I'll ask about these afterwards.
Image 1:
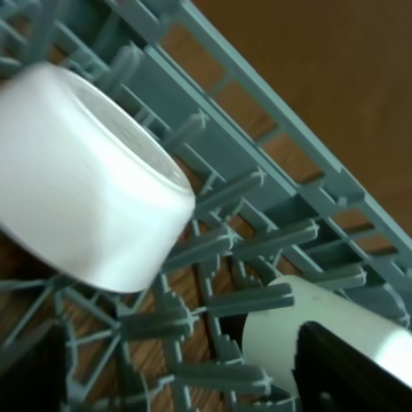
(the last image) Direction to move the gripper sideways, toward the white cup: right.
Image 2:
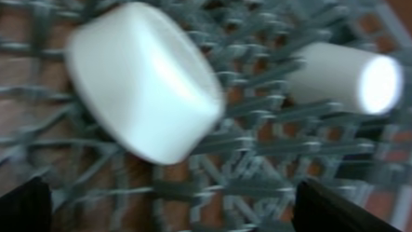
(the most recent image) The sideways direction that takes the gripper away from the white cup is right.
